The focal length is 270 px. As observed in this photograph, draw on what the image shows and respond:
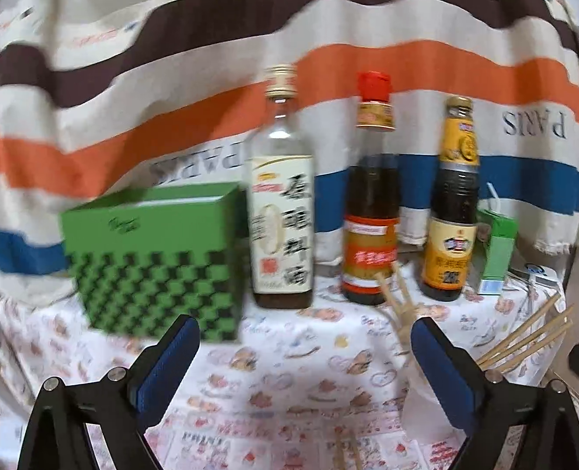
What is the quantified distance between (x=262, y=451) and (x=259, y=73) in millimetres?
453

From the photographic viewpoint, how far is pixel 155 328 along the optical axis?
0.226 m

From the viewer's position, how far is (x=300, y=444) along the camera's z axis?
24.3cm

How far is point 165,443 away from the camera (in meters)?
0.224

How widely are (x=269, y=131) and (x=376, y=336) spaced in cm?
23.8

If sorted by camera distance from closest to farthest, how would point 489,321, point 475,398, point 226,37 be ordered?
point 475,398 < point 226,37 < point 489,321

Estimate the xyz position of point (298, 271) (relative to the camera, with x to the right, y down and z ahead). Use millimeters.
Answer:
(9, 37, 272)

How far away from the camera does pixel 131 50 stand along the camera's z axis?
0.193 meters

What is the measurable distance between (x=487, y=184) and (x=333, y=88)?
248 millimetres

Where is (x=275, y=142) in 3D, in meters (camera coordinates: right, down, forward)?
(-0.014, -0.086, 0.240)

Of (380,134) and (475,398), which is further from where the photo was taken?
(380,134)

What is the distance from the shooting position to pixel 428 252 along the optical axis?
29.2cm

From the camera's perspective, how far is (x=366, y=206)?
10.36 inches

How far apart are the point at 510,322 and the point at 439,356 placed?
0.354 meters

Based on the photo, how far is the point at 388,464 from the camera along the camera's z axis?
0.199 metres

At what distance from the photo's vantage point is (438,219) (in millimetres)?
271

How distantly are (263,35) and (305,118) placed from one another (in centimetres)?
13.9

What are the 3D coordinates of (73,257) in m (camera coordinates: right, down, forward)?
(-0.211, 0.020, 0.199)

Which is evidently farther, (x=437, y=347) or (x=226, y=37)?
(x=226, y=37)

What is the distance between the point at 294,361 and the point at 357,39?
376mm

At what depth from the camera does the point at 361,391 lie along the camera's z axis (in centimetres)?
29.1

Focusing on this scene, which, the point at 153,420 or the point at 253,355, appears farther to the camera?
the point at 253,355

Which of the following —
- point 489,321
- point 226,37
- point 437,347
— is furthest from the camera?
point 489,321
